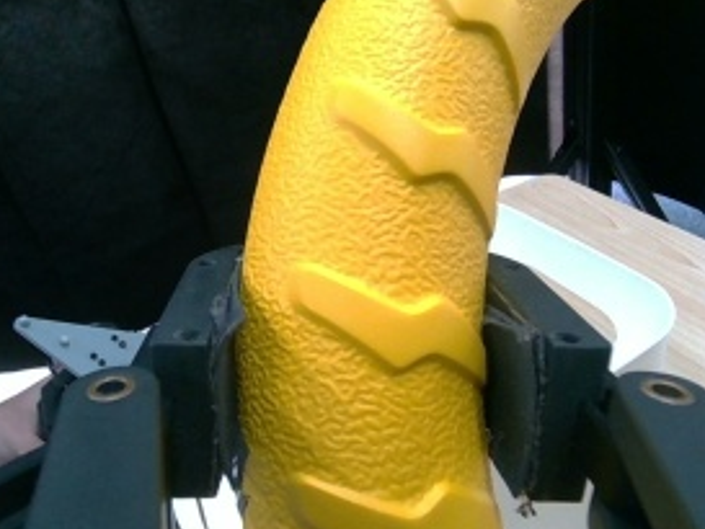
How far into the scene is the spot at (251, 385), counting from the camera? The image puts the spot at (251, 385) at a depth of 0.08 m.
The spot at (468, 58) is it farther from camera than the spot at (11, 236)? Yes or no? No
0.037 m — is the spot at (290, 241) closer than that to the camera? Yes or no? No
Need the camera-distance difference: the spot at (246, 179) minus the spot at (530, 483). Relative to the camera, the spot at (246, 179) is deeper than the spot at (530, 483) by 1.28 m.
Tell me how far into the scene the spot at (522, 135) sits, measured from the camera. In camera coordinates, the spot at (522, 135) has a depth of 1.55 m.
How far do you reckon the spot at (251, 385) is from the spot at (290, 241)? The distance separating the spot at (251, 385) and the spot at (290, 241) is roughly 0.02 m.
